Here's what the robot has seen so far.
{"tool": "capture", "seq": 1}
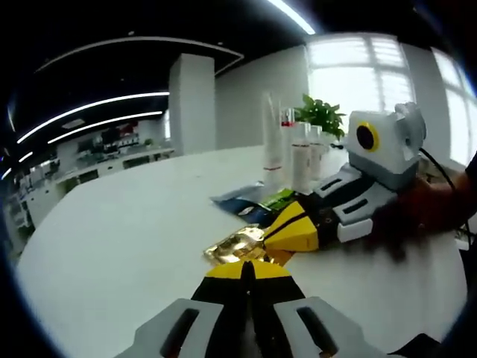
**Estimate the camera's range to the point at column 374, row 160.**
11.1 cm

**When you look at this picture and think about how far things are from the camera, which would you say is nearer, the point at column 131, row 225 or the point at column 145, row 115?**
the point at column 131, row 225

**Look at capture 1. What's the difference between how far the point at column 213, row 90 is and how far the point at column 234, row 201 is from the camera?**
223.7 cm

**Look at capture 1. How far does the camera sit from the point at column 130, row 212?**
21.7 cm

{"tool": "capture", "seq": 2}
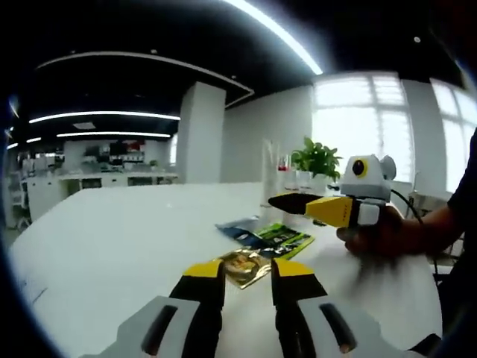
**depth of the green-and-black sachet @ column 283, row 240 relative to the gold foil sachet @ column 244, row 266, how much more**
7.3 cm

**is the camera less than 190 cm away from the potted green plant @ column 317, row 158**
yes

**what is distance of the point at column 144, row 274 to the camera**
12.9 cm

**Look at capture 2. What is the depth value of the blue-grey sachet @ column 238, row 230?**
28.5 cm

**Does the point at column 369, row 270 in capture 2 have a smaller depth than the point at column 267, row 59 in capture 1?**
yes

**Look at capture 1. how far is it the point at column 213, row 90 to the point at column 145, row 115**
298.1 cm

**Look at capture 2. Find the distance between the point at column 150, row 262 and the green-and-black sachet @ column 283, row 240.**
20.4 cm

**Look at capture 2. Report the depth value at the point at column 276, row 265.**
9.5 cm

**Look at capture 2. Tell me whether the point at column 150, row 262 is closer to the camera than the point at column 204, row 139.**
yes

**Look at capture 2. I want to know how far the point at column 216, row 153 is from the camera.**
287.7 cm

